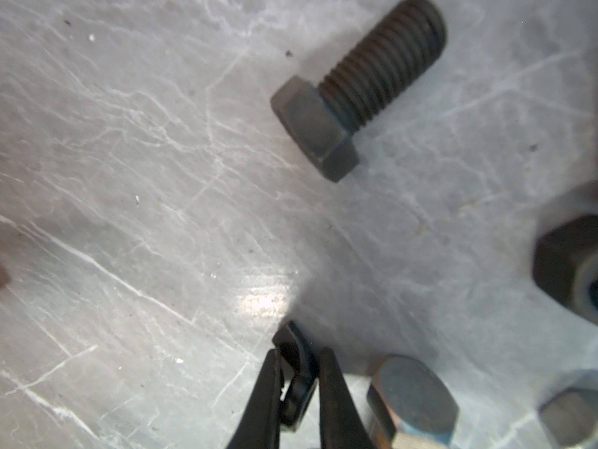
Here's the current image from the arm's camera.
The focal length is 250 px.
What depth would a depth sensor at the camera report for the point at (428,174)? -> ~7.4 cm
What depth does the camera see the point at (100,223) at? -> ~10.5 cm
The point at (255,358) is how far from the camera? -> ~10.6 cm
Estimate the distance between the camera and the point at (492,330). -> ~8.2 cm
Compared to the point at (529,149), how much farther from the lens is the point at (225,224)? -> ~2.6 cm
Has the point at (563,162) got more than 3 cm of space between it and the camera? Reply YES or NO. -> YES
How far off is the point at (563,162) from the point at (529,149)? -> ~0.9 cm
